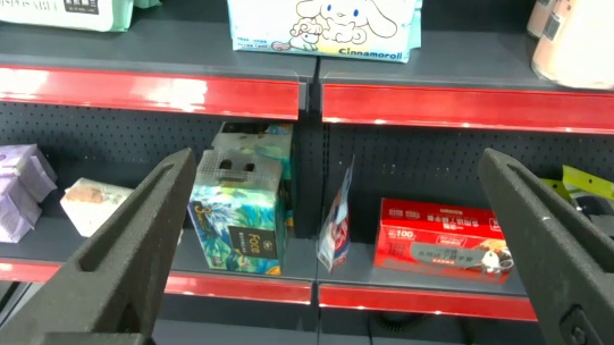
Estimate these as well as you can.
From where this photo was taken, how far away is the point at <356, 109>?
I'd say 389 mm.

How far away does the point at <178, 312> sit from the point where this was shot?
Estimated at 1045 mm.

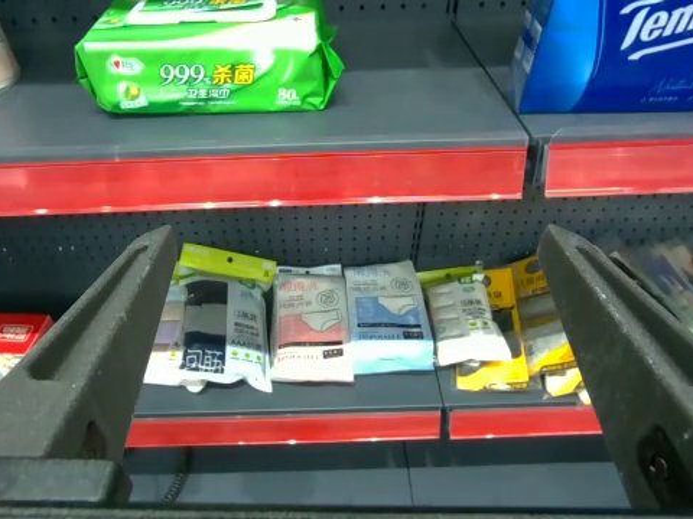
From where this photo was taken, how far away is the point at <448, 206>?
I'd say 782 mm.

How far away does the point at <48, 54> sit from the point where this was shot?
Estimated at 516 mm.

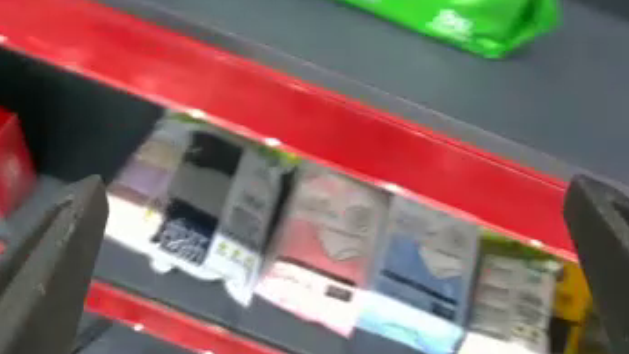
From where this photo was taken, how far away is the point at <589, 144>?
I'd say 318 mm.

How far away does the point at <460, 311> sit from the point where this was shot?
Estimated at 689 mm.

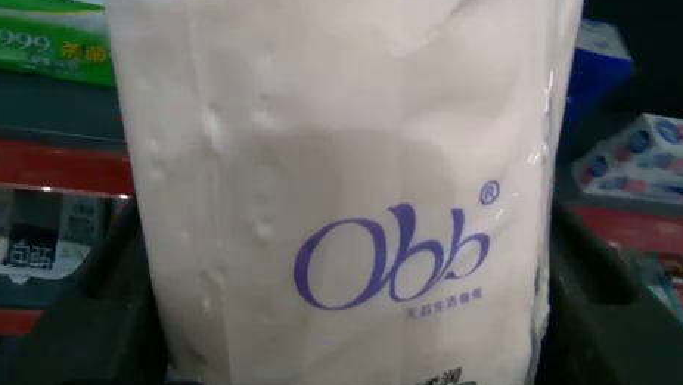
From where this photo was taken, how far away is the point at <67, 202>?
I'd say 688 mm.

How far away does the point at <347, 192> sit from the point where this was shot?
Estimated at 69 mm.

